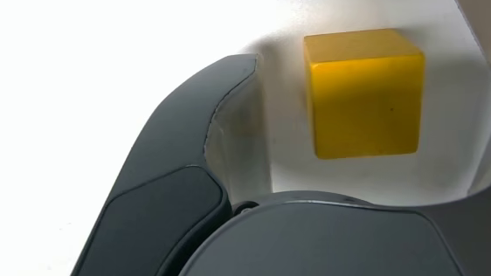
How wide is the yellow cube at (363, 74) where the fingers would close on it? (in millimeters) 41 mm
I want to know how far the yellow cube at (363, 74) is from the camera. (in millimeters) 120 mm
